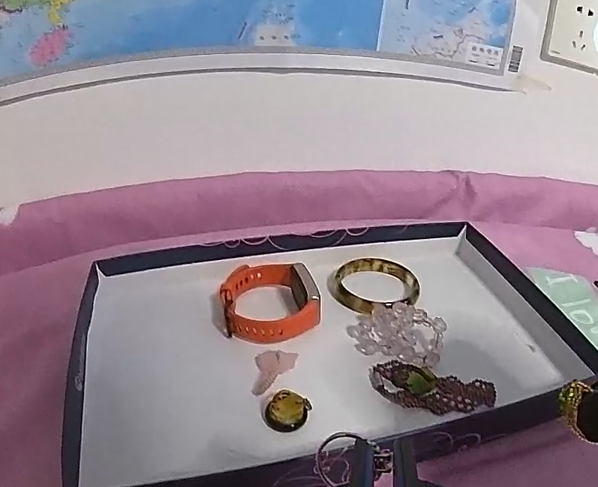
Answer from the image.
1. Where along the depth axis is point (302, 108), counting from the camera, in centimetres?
39.9 cm
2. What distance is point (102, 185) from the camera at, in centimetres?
38.7 cm
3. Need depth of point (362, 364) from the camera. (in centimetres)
26.5 cm
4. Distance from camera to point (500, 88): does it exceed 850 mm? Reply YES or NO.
NO
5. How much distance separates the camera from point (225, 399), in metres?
0.238 m
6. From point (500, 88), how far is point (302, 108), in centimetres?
20.2 cm
